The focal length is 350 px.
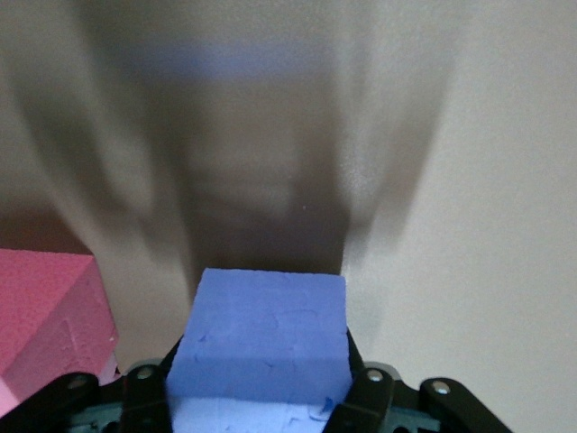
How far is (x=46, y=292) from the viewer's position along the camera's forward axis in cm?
13.8

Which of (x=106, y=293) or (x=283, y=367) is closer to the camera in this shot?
(x=283, y=367)

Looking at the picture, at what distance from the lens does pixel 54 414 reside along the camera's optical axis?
9.3cm

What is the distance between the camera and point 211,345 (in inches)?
4.68

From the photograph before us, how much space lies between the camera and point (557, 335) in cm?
18.1

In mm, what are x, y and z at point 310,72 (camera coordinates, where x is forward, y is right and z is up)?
(112, 6, 48)

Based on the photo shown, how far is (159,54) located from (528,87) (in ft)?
0.394

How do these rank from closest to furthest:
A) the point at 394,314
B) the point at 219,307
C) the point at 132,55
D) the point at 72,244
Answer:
the point at 132,55 → the point at 219,307 → the point at 72,244 → the point at 394,314

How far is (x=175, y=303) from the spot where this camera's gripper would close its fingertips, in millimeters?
53

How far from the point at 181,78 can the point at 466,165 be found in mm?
106

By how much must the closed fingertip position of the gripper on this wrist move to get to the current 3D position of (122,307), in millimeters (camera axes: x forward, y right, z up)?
(12, -76, 18)

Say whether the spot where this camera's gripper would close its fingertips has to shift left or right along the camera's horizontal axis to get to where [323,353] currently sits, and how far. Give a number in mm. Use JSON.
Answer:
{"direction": "right", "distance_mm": 21}

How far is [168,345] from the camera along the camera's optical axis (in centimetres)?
19.3

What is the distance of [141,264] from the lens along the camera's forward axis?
0.524 feet

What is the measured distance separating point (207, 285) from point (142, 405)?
0.056 m

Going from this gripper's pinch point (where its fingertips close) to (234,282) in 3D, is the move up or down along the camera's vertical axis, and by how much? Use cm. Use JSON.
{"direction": "up", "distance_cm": 3.6}

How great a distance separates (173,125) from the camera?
12.3cm

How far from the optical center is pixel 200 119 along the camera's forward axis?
122 mm

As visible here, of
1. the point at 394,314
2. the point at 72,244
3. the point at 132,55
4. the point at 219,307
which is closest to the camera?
the point at 132,55

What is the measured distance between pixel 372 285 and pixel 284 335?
0.190 feet

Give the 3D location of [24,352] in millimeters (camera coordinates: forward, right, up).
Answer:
(119, -92, -45)

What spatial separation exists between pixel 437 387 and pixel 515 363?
0.126 metres

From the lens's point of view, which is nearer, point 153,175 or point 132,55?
point 132,55

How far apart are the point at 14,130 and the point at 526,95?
17.8cm

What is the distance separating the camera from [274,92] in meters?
0.116

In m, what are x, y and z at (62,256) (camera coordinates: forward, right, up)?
(0.156, -0.103, -0.016)

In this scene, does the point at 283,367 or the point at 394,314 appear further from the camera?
the point at 394,314
